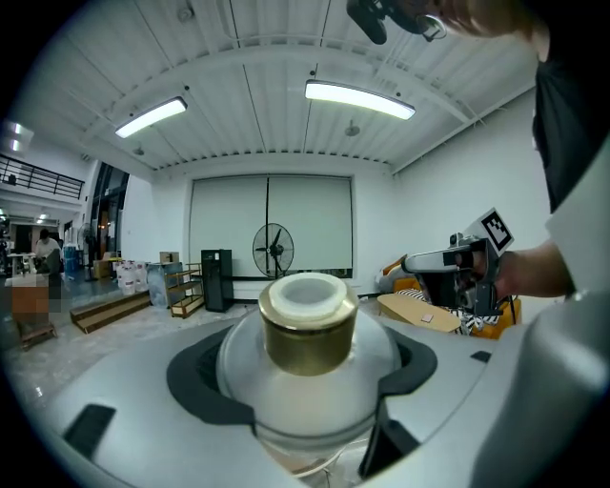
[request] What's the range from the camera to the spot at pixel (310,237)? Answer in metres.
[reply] Approximately 2.855 metres.
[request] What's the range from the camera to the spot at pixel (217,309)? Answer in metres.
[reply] Approximately 2.091 metres.
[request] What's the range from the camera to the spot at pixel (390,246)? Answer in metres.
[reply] Approximately 2.812 metres.
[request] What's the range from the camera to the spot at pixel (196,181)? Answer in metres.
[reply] Approximately 2.633 metres.
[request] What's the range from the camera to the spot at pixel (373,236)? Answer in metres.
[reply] Approximately 2.794 metres.
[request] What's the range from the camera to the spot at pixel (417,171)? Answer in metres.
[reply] Approximately 2.191 metres.
